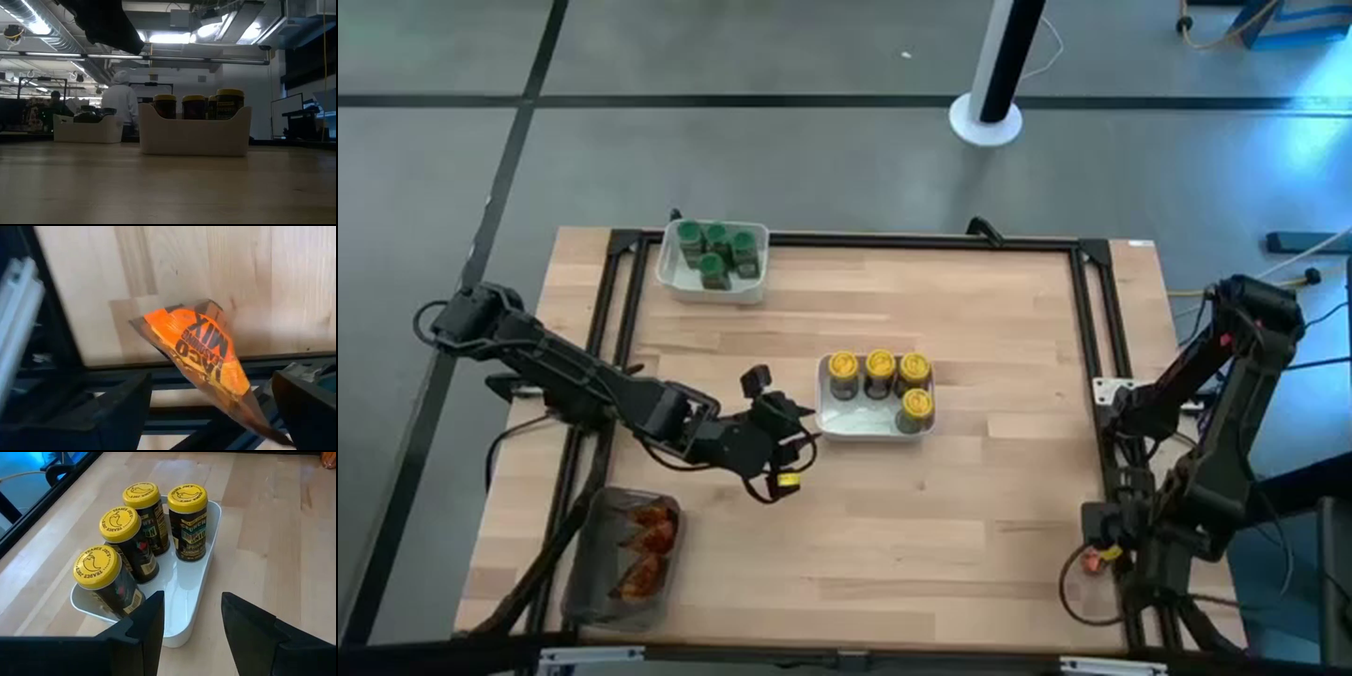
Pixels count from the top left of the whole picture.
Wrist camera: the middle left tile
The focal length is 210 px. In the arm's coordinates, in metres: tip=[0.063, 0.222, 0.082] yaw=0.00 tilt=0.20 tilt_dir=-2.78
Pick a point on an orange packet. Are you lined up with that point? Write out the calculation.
Orange packet: pixel (206, 360)
Where the gripper would land: (219, 369)
Offset right in the picture ≈ -0.008 m
Offset up in the picture ≈ 0.006 m
Picture right, in the arm's axes = (cos(yaw), sin(yaw)) = (cos(0.00), sin(0.00)) = (1.000, 0.000)
Picture up, in the arm's axes = (-sin(yaw), cos(yaw)) = (0.000, 1.000)
Move = offset right * picture right + offset up * picture up = -0.008 * (1.000, 0.000) + 0.006 * (0.000, 1.000) = (-0.008, 0.006) m
Goal = tip + move = (0.063, 0.222) + (-0.008, 0.006) = (0.055, 0.228) m
Length of the move = sqrt((-0.008)^2 + 0.006^2) = 0.010 m
Lined up (within 0.02 m)? 0.010 < 0.02, so yes
